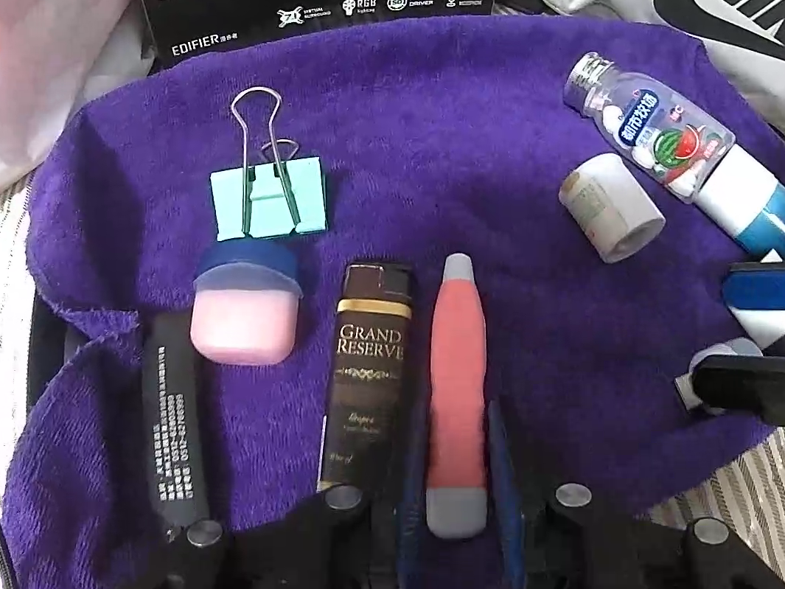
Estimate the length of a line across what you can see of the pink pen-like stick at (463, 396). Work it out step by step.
Real size ~ 1.5 cm
Endpoints: (430, 396), (483, 396)
Size in the image = 483 - 430 = 53 px
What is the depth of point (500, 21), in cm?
19.0
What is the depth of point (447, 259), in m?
0.150
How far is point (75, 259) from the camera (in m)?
0.114
